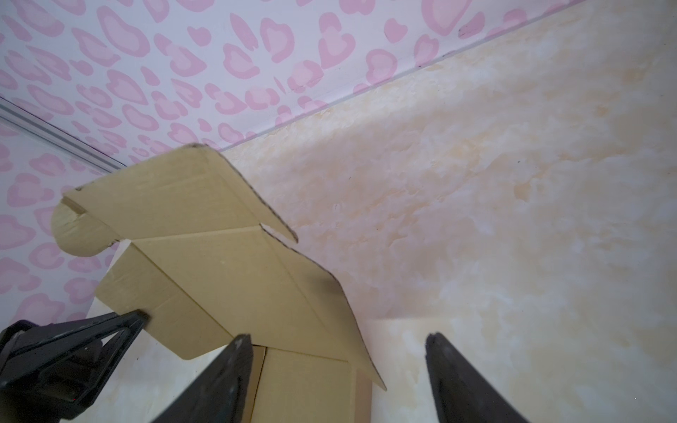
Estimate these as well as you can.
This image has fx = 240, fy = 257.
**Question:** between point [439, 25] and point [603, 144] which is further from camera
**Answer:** point [439, 25]

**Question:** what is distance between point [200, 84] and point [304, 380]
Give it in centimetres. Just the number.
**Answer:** 52.3

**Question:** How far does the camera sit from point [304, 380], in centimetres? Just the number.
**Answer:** 25.1

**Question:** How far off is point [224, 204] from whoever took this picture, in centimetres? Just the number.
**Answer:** 12.3

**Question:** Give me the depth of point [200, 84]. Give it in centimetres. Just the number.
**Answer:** 47.6

